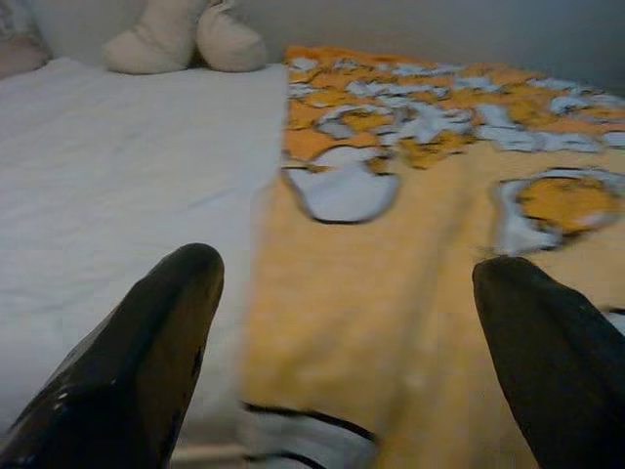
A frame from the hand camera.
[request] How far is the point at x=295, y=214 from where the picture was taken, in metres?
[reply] 0.414m
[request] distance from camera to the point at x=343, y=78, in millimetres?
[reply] 1081mm
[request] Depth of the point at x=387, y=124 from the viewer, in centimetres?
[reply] 71.2cm
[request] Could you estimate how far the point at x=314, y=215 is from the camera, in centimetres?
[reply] 41.3cm
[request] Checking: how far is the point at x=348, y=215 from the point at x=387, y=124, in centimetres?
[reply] 35.9cm
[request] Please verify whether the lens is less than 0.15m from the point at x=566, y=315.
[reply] yes
